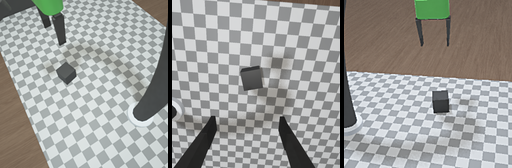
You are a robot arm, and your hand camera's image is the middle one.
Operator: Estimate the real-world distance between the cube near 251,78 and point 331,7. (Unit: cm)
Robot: 28.2 cm
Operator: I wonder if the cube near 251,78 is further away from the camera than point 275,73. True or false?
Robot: false
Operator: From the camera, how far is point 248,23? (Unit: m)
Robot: 0.305 m
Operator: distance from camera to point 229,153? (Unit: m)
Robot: 0.463 m
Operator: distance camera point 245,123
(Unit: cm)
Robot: 41.4 cm
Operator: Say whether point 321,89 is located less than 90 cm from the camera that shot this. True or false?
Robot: true
